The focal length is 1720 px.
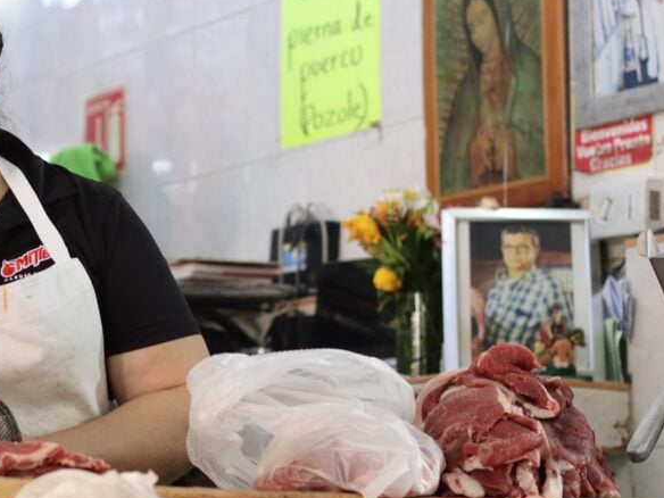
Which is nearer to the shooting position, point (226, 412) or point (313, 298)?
point (226, 412)

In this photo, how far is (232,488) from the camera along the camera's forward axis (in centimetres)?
270

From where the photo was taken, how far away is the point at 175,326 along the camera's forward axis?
3260 millimetres

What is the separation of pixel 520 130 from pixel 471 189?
0.26m

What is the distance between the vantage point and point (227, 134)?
6627mm

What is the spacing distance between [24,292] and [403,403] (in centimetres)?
81

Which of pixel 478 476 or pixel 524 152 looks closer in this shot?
pixel 478 476

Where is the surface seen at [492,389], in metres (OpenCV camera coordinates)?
(0.26, 0.22, 2.74)

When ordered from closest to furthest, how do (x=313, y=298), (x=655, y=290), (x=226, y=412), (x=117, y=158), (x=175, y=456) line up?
(x=226, y=412) → (x=175, y=456) → (x=655, y=290) → (x=313, y=298) → (x=117, y=158)

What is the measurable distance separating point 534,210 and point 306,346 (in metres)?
0.98

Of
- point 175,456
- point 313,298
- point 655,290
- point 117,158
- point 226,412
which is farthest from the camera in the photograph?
point 117,158

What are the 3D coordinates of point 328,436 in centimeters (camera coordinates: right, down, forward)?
(-1, 27, 249)

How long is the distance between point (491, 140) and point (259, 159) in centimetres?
124

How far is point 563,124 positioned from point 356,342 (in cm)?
96

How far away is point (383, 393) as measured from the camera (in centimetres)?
270

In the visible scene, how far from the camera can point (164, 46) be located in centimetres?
700

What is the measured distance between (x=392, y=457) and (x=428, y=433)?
26 cm

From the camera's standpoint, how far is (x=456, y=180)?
5582 mm

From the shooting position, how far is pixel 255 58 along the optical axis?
258 inches

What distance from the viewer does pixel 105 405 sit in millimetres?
3277

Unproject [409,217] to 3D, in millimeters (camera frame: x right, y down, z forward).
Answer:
(233, -94, 5172)

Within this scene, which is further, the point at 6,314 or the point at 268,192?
the point at 268,192

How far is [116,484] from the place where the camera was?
198 cm
